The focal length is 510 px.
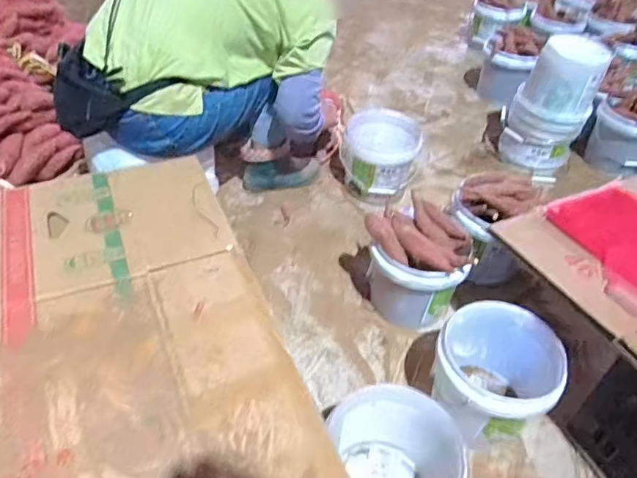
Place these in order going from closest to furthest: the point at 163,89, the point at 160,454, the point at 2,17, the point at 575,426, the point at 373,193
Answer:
the point at 160,454
the point at 575,426
the point at 163,89
the point at 373,193
the point at 2,17

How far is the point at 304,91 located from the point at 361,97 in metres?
0.813

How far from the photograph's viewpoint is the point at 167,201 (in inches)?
36.79

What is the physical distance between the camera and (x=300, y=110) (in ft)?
3.942

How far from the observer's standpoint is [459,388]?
85.7 centimetres

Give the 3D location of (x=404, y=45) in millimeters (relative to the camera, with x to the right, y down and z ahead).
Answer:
(388, -875, 2312)

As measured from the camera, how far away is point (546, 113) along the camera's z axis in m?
1.537

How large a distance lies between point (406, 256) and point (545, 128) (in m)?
0.837

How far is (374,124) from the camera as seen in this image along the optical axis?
1460mm

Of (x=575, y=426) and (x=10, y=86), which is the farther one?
(x=10, y=86)

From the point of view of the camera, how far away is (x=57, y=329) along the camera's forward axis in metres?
0.715

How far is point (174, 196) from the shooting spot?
0.945 meters

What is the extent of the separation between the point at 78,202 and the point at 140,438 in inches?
19.13

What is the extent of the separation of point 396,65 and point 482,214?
124.4 cm

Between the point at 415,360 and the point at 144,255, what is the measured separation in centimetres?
60.4

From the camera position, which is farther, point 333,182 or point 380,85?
point 380,85

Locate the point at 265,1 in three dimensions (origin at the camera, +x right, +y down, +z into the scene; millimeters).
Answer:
(-109, -489, 1053)

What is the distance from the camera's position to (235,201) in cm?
145.8

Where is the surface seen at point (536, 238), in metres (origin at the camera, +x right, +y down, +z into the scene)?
(0.406, -0.001, 0.950)

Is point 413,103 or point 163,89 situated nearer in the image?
point 163,89

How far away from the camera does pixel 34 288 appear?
0.768 metres

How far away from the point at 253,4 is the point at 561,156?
1.108m

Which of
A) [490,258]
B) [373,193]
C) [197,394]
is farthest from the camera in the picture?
[373,193]
